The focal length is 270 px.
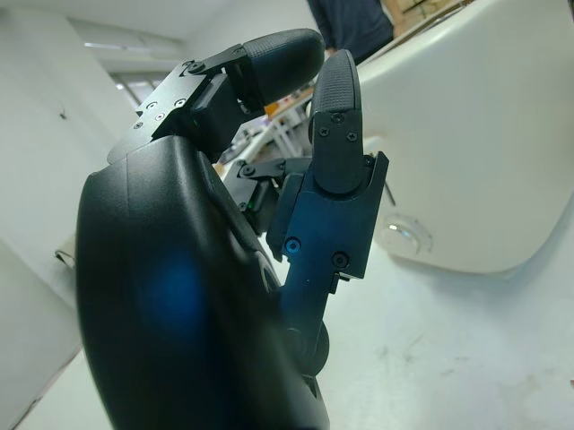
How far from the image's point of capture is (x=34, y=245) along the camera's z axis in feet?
5.772

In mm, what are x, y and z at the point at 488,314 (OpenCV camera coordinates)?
(145, 74, 184)

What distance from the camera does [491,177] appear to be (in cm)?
16.0

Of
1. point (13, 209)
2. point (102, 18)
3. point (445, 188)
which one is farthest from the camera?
point (102, 18)

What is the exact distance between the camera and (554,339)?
0.150m

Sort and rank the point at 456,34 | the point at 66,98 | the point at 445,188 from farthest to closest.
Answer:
the point at 66,98 → the point at 445,188 → the point at 456,34

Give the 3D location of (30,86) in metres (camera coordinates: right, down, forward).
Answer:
(-1.924, -0.937, 1.997)

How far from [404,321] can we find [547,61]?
0.654ft

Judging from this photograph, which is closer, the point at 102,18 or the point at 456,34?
the point at 456,34

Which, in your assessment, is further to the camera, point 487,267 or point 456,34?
point 487,267

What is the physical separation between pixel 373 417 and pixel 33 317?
90.54 inches

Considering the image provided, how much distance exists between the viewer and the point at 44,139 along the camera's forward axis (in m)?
1.990

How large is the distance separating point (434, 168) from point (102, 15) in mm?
3856

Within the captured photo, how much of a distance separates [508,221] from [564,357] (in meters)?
0.082

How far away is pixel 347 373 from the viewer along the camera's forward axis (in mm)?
207

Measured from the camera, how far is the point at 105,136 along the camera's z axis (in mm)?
2453

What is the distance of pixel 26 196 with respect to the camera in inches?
70.70

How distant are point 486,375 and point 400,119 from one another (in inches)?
6.38

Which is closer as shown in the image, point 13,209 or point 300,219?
point 300,219

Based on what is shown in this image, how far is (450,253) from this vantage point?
0.196 meters

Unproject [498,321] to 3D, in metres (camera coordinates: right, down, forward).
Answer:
(0.147, 0.076, 0.177)

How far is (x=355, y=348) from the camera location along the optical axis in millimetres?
220

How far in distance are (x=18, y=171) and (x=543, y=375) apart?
101.13 inches
